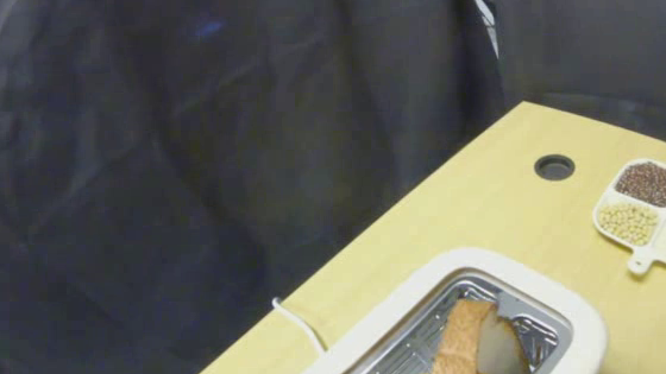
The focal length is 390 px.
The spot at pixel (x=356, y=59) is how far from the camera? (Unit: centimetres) 61.0
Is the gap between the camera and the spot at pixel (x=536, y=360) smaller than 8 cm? no
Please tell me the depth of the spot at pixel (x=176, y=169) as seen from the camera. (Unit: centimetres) 58.2
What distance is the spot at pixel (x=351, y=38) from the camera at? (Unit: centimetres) 58.9
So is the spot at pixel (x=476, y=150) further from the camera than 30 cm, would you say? yes
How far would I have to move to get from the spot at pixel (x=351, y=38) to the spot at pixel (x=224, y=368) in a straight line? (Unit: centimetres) 56.2
